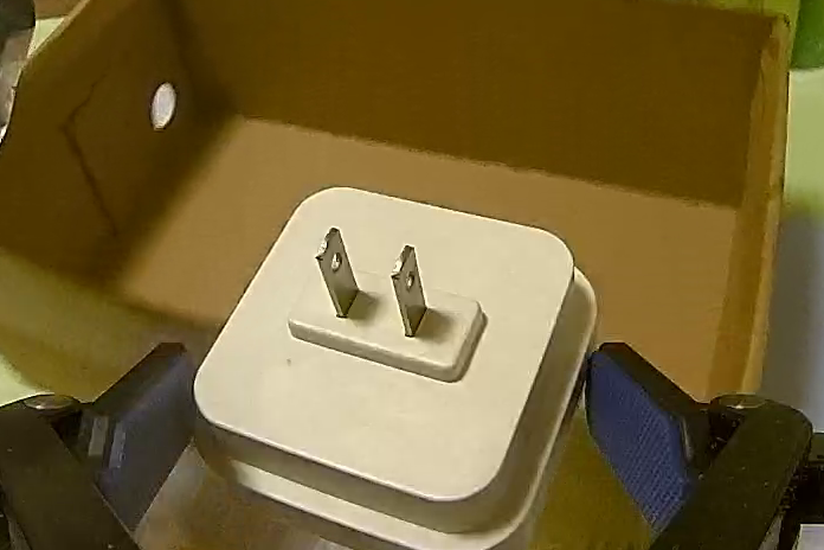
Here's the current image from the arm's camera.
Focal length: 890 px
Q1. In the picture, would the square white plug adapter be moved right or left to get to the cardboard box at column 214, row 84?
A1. left

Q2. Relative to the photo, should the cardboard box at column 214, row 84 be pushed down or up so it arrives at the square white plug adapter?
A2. down

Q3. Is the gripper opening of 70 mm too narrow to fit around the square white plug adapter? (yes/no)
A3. no

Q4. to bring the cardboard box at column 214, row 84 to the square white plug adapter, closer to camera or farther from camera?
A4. closer

